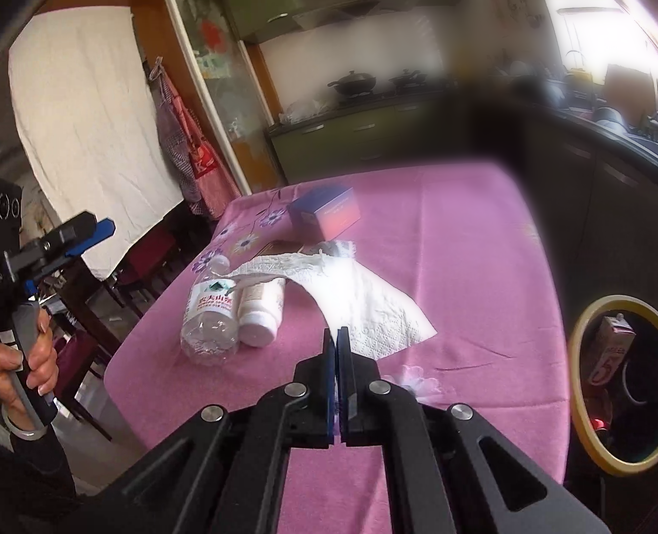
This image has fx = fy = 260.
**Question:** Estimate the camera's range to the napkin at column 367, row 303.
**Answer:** 14.4 cm

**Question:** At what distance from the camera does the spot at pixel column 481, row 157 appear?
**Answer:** 119.0 cm

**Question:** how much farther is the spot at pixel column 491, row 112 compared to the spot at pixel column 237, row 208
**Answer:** 25.4 cm

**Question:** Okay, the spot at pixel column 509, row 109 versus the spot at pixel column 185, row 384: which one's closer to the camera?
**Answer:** the spot at pixel column 185, row 384

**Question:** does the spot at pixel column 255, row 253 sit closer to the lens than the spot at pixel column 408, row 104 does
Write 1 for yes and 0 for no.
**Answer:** 1

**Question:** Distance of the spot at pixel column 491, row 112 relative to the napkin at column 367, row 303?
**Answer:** 126.3 cm

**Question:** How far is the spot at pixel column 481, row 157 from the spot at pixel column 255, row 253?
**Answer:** 136.2 cm

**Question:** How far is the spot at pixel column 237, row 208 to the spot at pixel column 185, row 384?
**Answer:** 47.7 cm

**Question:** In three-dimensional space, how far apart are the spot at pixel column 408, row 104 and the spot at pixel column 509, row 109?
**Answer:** 85.2 cm

